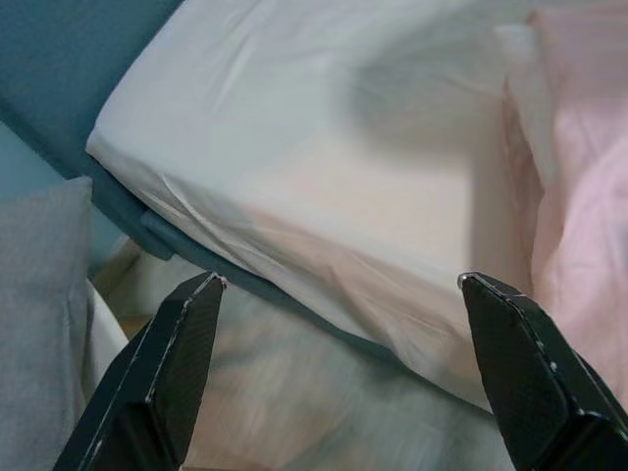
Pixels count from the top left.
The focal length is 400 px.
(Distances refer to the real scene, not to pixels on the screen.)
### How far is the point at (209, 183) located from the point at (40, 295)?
259 millimetres.

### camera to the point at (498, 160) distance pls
408 millimetres.

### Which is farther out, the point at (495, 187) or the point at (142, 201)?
The point at (142, 201).

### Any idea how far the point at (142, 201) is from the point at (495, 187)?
535 millimetres.

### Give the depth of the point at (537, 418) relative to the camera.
75 millimetres.

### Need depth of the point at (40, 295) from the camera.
286 millimetres.

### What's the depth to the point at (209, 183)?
512 millimetres.

